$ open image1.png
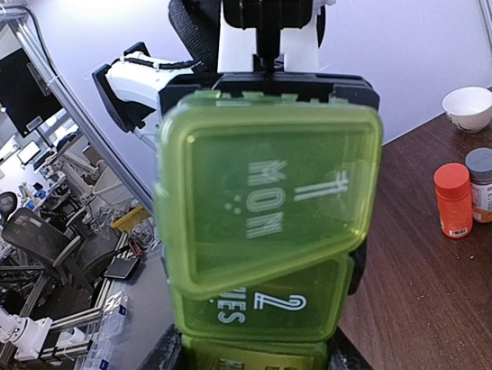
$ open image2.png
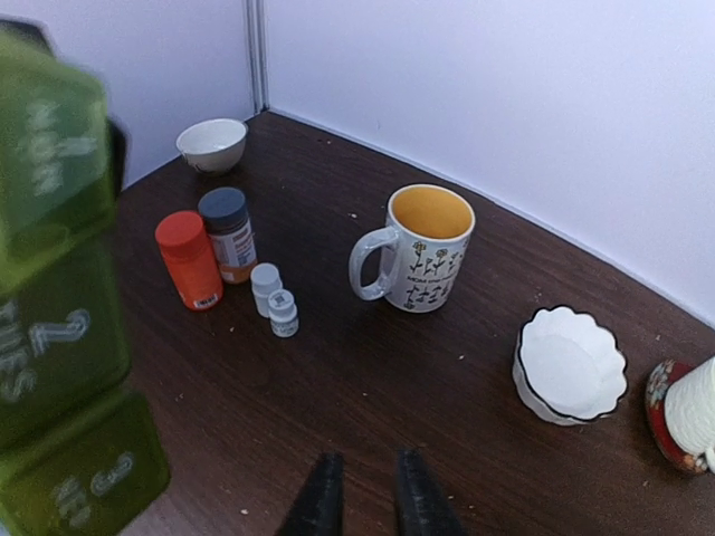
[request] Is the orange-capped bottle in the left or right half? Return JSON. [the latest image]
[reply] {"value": "left"}
